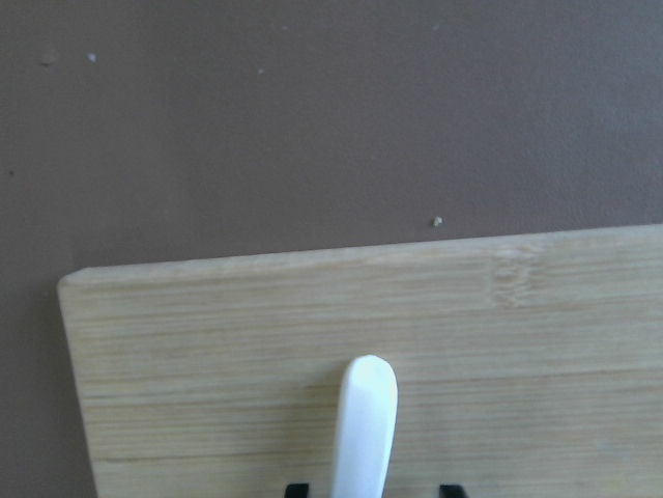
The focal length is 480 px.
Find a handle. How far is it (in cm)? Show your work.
Location: (363, 436)
Opposite edges: (337, 425), (394, 430)
Apparent span = √((394 − 337)² + (430 − 425)²) = 57 px
Actual span ≈ 1.7 cm
Depth = focal length × actual span / apparent span = 480 × 1.7 / 57 = 14.3 cm
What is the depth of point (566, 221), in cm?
15.6
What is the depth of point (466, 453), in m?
0.155
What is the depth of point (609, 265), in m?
0.142
